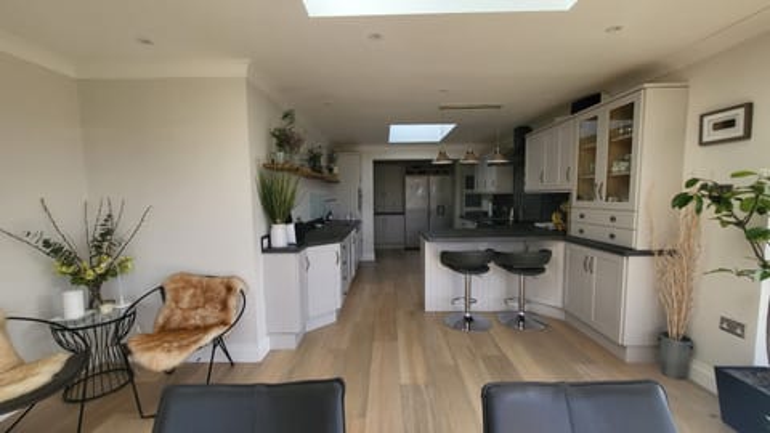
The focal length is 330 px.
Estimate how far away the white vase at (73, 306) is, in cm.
222.5
